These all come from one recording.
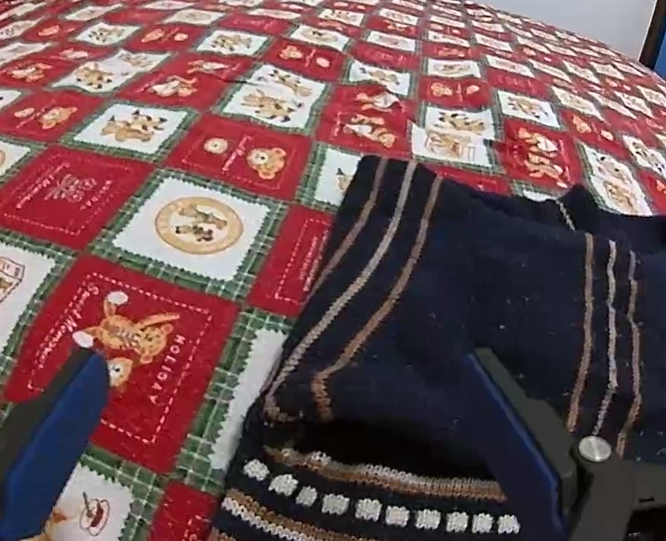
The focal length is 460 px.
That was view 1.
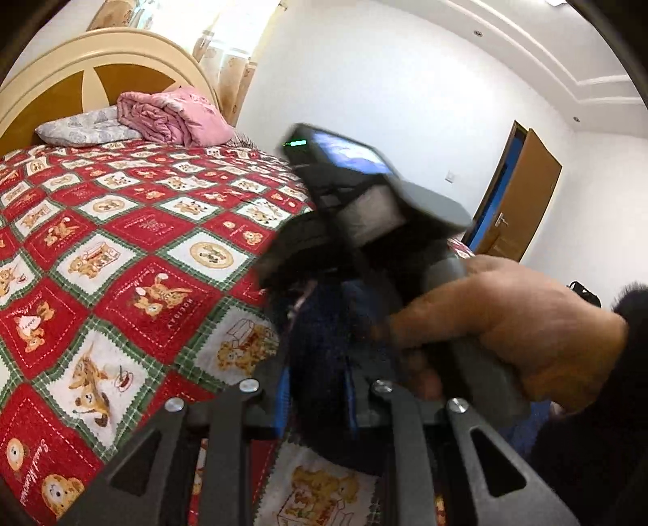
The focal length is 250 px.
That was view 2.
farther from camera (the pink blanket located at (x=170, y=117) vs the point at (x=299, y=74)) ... the point at (x=299, y=74)
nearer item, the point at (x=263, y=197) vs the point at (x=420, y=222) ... the point at (x=420, y=222)
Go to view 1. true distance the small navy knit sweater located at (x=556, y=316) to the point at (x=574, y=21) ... 91.9 inches
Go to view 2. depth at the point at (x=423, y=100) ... 67.6 inches
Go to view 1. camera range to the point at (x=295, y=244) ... 10.6 inches
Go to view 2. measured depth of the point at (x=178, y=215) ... 11.9 inches
